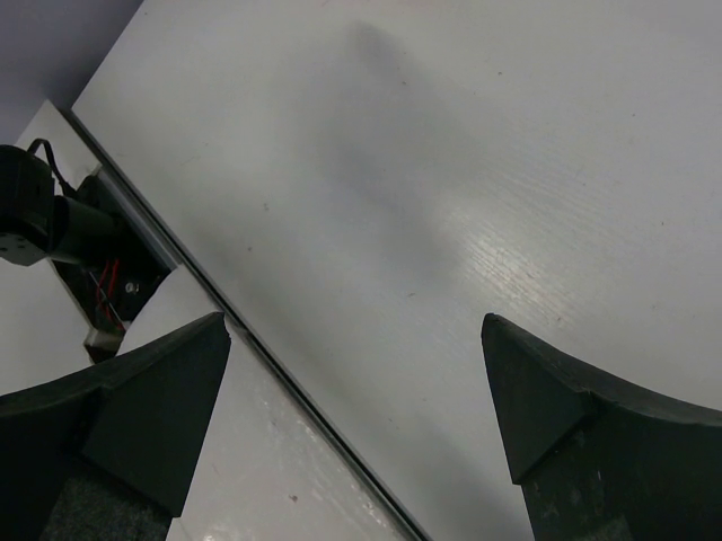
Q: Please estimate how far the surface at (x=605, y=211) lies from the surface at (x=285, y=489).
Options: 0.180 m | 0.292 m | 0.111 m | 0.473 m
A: 0.292 m
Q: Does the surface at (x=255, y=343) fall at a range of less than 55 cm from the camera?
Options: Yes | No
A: Yes
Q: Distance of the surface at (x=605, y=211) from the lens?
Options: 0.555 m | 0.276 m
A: 0.276 m
